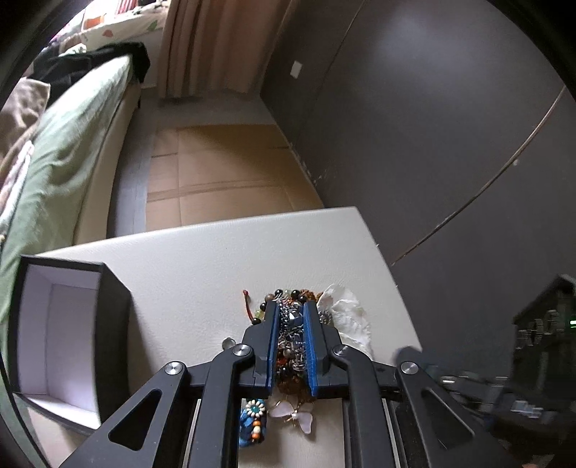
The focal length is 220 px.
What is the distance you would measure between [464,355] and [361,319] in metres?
0.542

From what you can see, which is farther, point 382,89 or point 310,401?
point 382,89

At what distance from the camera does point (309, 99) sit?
83.6 centimetres

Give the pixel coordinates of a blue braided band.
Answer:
[254,421]

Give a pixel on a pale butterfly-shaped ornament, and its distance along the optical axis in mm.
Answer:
[292, 414], 142 mm

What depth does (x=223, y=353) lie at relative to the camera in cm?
7.8

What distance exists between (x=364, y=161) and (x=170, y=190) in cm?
70.5

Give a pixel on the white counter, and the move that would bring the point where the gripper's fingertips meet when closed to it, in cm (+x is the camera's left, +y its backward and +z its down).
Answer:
(202, 266), offset (7.7, -5.5, -2.0)

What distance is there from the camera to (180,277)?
0.574 ft

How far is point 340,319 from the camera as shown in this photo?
0.540 feet

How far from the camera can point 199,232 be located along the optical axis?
0.201 metres

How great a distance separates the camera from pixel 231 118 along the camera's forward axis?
1.057 metres

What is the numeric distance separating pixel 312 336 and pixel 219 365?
0.135ft

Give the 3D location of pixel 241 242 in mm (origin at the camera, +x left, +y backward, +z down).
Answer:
(46, -209, -8)

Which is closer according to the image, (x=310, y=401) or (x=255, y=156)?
(x=310, y=401)

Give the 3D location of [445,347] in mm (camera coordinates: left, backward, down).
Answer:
(-448, -475, 280)

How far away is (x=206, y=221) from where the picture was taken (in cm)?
71.0

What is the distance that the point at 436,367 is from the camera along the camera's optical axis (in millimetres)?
95

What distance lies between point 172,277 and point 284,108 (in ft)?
3.877

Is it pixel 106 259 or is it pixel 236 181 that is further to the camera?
pixel 236 181
